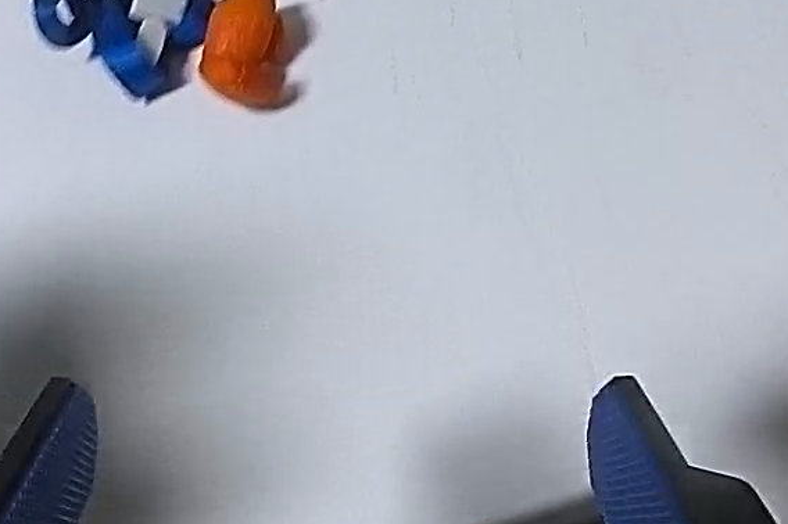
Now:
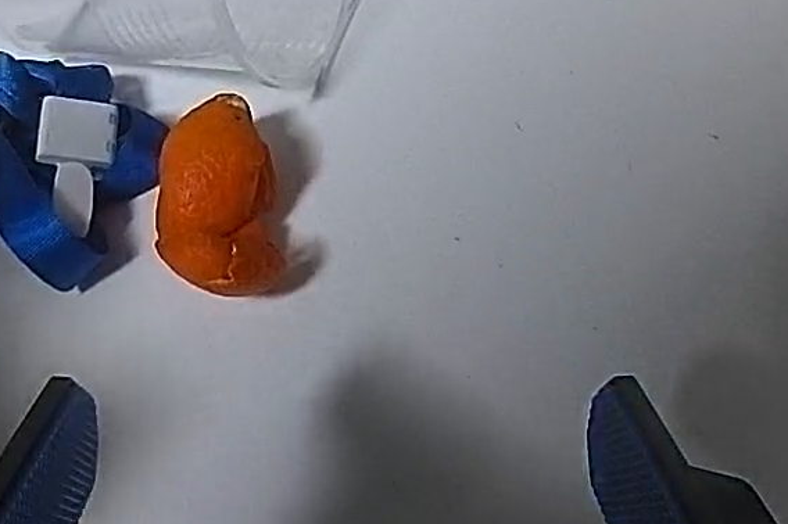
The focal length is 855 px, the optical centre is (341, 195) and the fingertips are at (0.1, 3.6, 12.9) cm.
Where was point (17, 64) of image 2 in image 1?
out of view
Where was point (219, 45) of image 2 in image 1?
out of view
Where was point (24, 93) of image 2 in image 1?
out of view
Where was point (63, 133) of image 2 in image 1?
out of view
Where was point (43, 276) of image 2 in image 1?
[125, 85]
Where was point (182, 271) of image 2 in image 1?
[213, 83]
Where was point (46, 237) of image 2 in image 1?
[129, 62]
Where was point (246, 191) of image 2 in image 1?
[262, 41]
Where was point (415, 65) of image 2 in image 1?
out of view
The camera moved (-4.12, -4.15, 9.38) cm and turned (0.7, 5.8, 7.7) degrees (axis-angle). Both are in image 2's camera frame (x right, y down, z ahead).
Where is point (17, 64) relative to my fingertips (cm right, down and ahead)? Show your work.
In image 1: out of view, so can't triangulate
Depth ≈ 22.6 cm
Right of the camera ≈ -9.1 cm
Down from the camera ≈ -3.7 cm
From the fingertips = (right, down, depth) - fingertips = (-9.1, -3.7, 22.6) - (0.1, 3.6, 12.9) = (-9.2, -7.3, 9.7) cm
If I closed now, would that point be between the fingertips? no
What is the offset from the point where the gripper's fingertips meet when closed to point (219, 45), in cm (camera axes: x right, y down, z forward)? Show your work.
In image 1: out of view, so can't triangulate
Depth ≈ 19.6 cm
Right of the camera = (x - centre x) * depth / focal length = (219 - 341) * 19.6 / 855 = -2.8 cm
Down from the camera = (y - centre y) * depth / focal length = (45 - 195) * 19.6 / 855 = -3.4 cm
From the fingertips = (right, down, depth) - fingertips = (-2.8, -3.4, 19.6) - (0.1, 3.6, 12.9) = (-2.9, -7.0, 6.7) cm
If I closed now, would that point be between the fingertips? no
